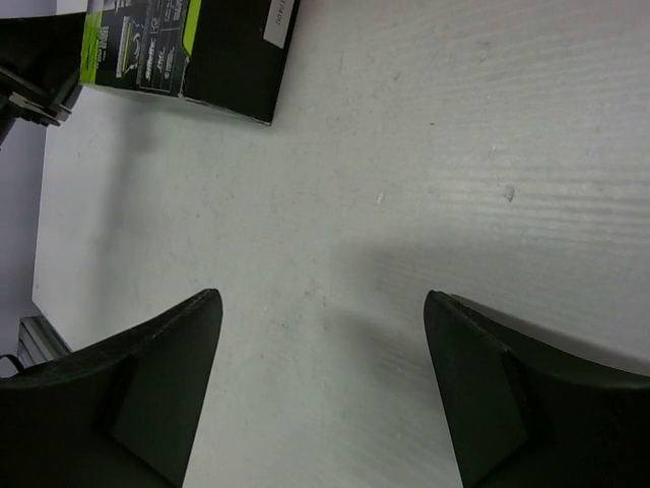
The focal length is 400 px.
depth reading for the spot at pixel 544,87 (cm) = 12.7
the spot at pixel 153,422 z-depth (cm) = 9.3
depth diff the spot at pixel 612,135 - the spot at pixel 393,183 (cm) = -5.2
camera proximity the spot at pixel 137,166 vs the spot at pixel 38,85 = spot at pixel 38,85
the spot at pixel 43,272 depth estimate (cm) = 59.0
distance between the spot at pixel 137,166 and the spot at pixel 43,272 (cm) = 36.3
